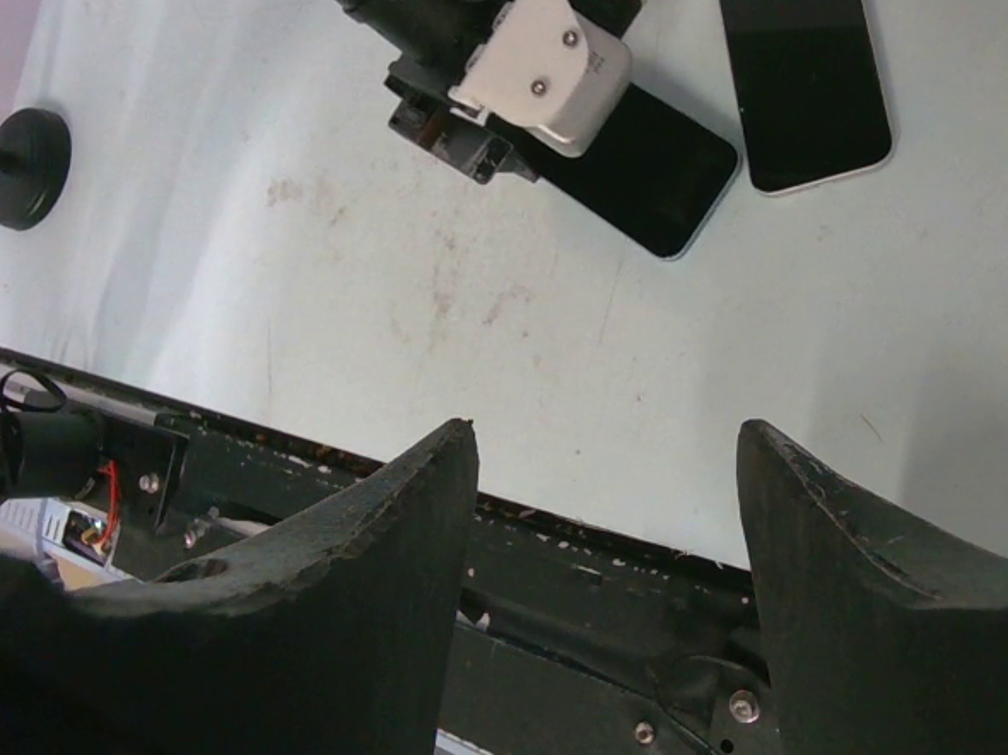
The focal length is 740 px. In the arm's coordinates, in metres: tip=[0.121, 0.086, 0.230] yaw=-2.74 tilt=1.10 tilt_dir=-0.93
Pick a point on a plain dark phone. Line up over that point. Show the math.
Plain dark phone: at (800, 46)
Where the gripper would land: (810, 451)
Error right in the picture ≈ 0.007 m
Error up in the picture ≈ 0.203 m
Picture right, in the arm's axes = (cos(yaw), sin(yaw)) = (cos(-2.74), sin(-2.74)) = (-0.920, -0.391)
Picture up, in the arm's axes = (-sin(yaw), cos(yaw)) = (0.391, -0.920)
Move = error right * picture right + error up * picture up = 0.007 * (-0.920, -0.391) + 0.203 * (0.391, -0.920) = (0.073, -0.189) m
New position = tip + move = (0.121, 0.086) + (0.073, -0.189) = (0.194, -0.103) m
Distance to move = sqrt(0.073^2 + (-0.189)^2) = 0.203 m
Lined up to begin with (within 0.02 m)? 0.203 >= 0.02, so no
